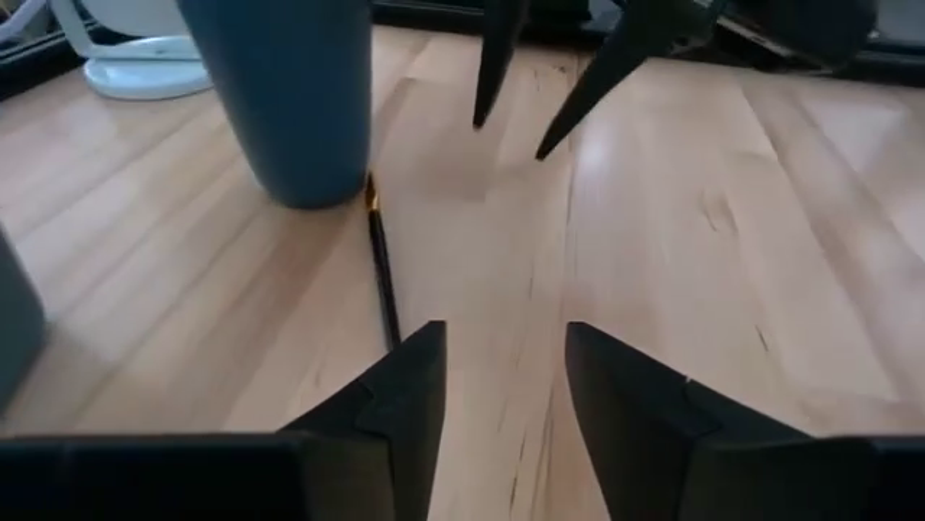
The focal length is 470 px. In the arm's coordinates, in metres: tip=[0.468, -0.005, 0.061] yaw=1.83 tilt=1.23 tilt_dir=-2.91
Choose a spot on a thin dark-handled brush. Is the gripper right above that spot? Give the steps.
Thin dark-handled brush: pixel (377, 230)
Where the gripper would land: (484, 477)
Error right in the image ≈ -0.050 m
Error up in the image ≈ 0.118 m
Image right, in the arm's axes = (cos(yaw), sin(yaw)) = (cos(1.83), sin(1.83)) = (-0.256, 0.967)
Image up, in the arm's axes = (-sin(yaw), cos(yaw)) = (-0.967, -0.256)
Move = error right × image right + error up × image up = -0.050 × (-0.256, 0.967) + 0.118 × (-0.967, -0.256) = (-0.101, -0.079) m
New position = tip + move = (0.468, -0.005) + (-0.101, -0.079) = (0.367, -0.084) m
Distance to move = √((-0.101)² + (-0.079)²) = 0.128 m
Lined up (within 0.02 m)? 0.128 ≥ 0.02, so no
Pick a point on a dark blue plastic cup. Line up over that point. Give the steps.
Dark blue plastic cup: pixel (284, 48)
Where the gripper would land: (484, 477)
Error right in the image ≈ -0.083 m
Error up in the image ≈ 0.121 m
Image right, in the arm's axes = (cos(yaw), sin(yaw)) = (cos(1.83), sin(1.83)) = (-0.256, 0.967)
Image up, in the arm's axes = (-sin(yaw), cos(yaw)) = (-0.967, -0.256)
Move = error right × image right + error up × image up = -0.083 × (-0.256, 0.967) + 0.121 × (-0.967, -0.256) = (-0.096, -0.111) m
New position = tip + move = (0.468, -0.005) + (-0.096, -0.111) = (0.372, -0.116) m
Distance to move = √((-0.096)² + (-0.111)²) = 0.147 m
Already lined up (within 0.02 m)? 0.147 ≥ 0.02, so no
